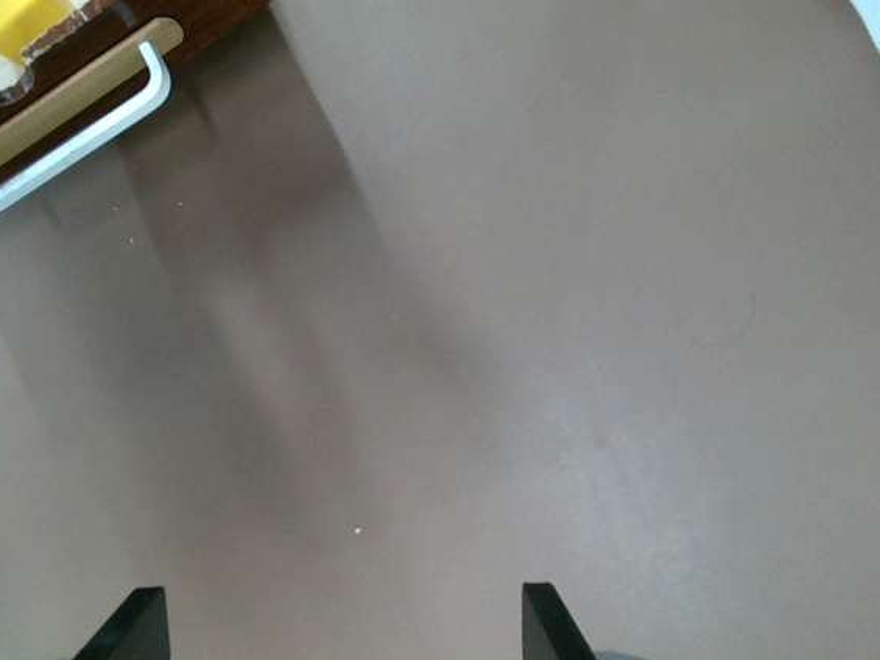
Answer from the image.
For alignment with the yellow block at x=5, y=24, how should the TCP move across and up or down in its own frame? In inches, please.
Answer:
The gripper should go 8.5 inches to the left and 9.7 inches up.
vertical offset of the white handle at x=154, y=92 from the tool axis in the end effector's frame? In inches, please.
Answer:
It's 8.2 inches up in the gripper's frame.
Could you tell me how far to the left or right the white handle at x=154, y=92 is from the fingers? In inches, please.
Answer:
5.0 inches to the left, more or less.
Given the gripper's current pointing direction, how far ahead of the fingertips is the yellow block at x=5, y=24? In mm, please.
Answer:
Estimated 227 millimeters.
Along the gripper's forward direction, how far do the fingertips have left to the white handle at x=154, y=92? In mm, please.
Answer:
Roughly 227 millimeters ahead of the tips.
